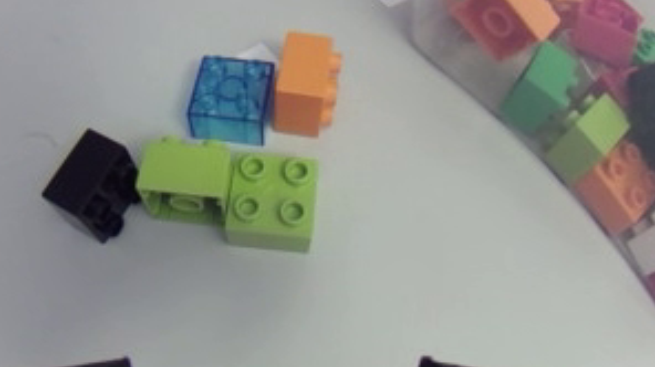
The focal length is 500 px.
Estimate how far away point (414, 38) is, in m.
0.227
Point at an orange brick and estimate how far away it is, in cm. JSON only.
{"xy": [306, 85], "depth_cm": 18.5}
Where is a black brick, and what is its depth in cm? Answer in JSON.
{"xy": [89, 184], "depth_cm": 17.1}
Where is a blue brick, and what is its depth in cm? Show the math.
Location: (229, 98)
Edge pixels: (189, 96), (271, 104)
Apparent span = sqrt((271 - 189)**2 + (104 - 96)**2) = 82 px
Actual span ~ 3.4 cm
Depth = focal length * actual span / apparent span = 500 * 3.4 / 82 = 20.7 cm
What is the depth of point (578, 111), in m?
0.167
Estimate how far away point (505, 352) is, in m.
0.184
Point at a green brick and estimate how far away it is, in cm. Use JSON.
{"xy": [242, 195], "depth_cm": 18.1}
